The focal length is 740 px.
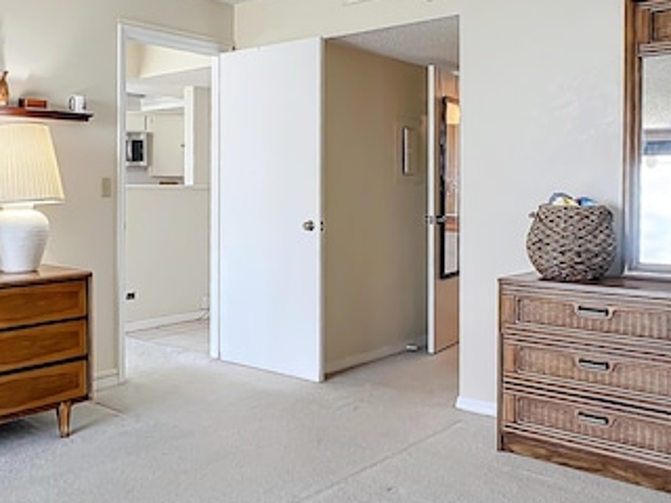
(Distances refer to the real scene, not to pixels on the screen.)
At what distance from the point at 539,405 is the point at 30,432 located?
2.25 meters

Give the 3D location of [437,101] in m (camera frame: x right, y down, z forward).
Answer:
(0.69, -1.05, 5.25)

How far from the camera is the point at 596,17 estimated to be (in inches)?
138

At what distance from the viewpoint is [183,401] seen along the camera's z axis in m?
3.93

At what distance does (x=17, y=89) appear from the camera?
358 cm

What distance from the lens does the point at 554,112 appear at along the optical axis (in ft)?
12.0

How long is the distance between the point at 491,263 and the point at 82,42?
8.06 ft

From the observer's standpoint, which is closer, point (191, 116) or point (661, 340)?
point (661, 340)

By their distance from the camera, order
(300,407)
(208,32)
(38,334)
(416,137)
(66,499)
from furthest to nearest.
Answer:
(416,137) → (208,32) → (300,407) → (38,334) → (66,499)

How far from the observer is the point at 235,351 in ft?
15.9

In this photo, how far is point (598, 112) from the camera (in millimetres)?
3540

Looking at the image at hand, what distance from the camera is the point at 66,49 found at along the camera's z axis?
379 centimetres

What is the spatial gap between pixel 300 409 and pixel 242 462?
791mm

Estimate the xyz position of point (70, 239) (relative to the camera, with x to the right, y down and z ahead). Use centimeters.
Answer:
(-144, -6, 389)

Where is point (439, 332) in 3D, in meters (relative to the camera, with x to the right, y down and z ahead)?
(0.69, 0.55, 5.37)

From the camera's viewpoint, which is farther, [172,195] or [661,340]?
[172,195]

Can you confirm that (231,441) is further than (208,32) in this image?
No

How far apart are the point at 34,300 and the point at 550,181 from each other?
8.04ft

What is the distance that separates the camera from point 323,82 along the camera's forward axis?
439 centimetres

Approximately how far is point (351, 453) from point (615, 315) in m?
1.20

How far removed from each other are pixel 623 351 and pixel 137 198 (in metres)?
3.93

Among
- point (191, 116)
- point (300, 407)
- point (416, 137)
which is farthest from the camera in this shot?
point (191, 116)

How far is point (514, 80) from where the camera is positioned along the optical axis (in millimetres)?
3749
